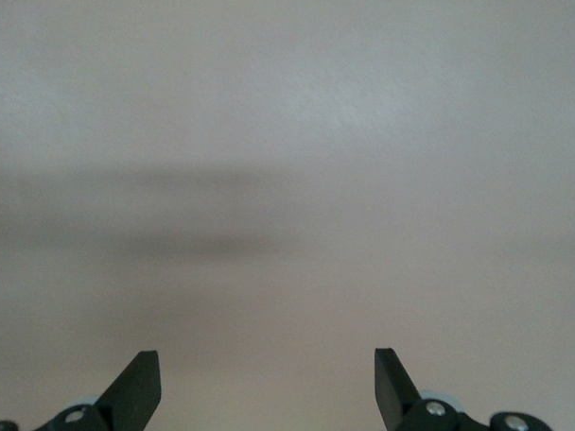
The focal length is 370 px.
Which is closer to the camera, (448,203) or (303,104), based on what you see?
(303,104)

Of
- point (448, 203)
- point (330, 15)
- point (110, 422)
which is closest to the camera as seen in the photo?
point (110, 422)

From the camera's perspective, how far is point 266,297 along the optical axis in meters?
0.57

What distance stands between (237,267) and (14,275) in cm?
33.9

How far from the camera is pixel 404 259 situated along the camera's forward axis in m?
0.56

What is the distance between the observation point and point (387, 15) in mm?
482

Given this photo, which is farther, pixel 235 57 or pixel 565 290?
pixel 565 290

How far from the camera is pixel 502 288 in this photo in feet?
1.87

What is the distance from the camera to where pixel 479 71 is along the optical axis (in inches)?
19.63

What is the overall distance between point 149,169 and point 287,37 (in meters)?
0.26

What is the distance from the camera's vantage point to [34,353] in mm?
583

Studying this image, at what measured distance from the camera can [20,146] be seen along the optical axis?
0.51 meters

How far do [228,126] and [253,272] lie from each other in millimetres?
219

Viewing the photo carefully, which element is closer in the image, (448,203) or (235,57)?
(235,57)

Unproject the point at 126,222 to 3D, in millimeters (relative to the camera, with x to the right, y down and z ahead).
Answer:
(-237, 11, 539)

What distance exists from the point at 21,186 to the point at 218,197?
28.2cm

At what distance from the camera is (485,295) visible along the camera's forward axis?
0.57 m

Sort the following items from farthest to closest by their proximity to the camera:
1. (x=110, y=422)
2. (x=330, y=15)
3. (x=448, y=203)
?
1. (x=448, y=203)
2. (x=330, y=15)
3. (x=110, y=422)

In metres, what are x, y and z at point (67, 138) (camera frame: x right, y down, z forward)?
(-0.306, -0.107, 0.510)

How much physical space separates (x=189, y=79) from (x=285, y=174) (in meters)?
0.18

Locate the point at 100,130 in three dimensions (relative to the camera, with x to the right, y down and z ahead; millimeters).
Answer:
(-259, -117, 509)

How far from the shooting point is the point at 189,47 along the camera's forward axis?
0.49 m

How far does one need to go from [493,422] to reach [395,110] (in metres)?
0.47
